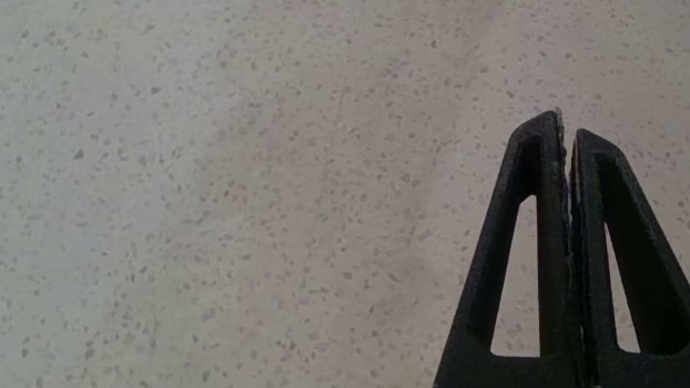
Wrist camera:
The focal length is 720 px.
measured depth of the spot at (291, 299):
0.29 metres
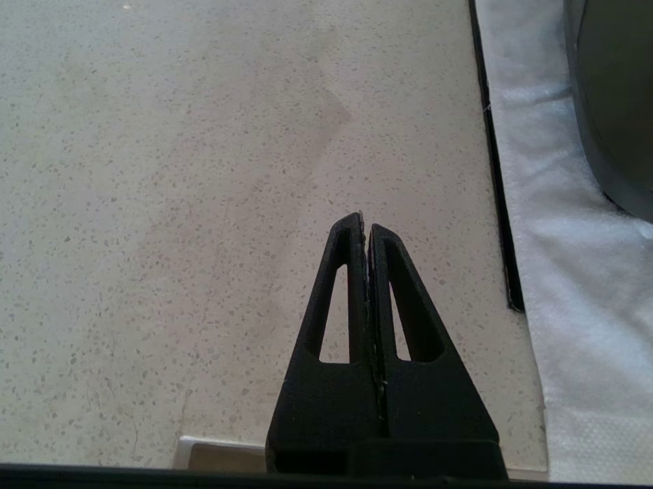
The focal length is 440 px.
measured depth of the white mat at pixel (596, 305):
0.29 metres
